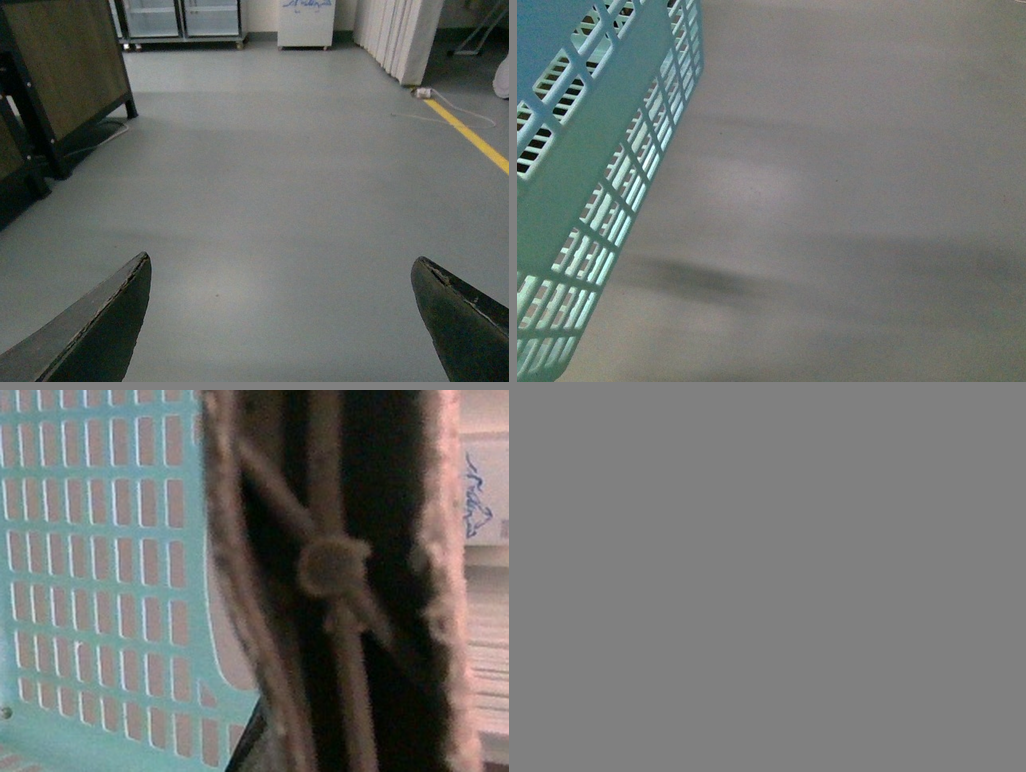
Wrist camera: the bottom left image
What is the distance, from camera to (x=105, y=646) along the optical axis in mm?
307

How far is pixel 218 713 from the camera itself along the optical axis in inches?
10.97

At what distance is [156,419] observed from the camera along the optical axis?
0.266 metres

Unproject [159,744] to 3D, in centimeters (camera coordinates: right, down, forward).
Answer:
(-4.4, 7.6, 29.8)

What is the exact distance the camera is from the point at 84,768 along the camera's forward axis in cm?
31.3

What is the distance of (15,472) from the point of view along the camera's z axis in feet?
1.019

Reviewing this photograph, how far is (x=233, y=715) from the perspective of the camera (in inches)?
10.82

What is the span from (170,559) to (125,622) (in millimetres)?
42

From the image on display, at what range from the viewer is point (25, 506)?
31.2 centimetres

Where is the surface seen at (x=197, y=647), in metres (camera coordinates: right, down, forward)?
(-0.025, 0.029, 0.278)

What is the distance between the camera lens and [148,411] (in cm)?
26.7

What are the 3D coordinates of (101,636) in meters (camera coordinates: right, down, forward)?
(-0.073, 0.027, 0.306)

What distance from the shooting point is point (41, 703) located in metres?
0.333
